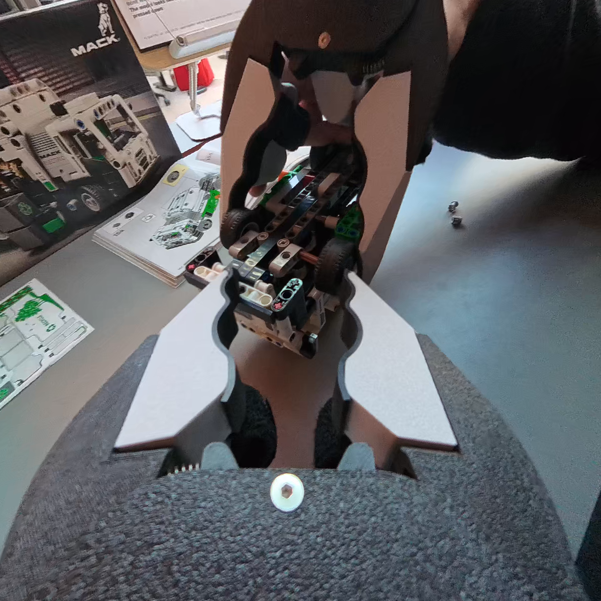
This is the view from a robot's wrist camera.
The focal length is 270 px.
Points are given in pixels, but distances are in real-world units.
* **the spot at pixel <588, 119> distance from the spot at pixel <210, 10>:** 481 millimeters.
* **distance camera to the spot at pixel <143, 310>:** 263 millimeters.
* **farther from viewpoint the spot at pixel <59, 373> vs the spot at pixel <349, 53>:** The spot at pixel <59, 373>.
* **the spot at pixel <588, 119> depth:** 232 millimeters.
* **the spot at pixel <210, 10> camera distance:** 392 millimeters.
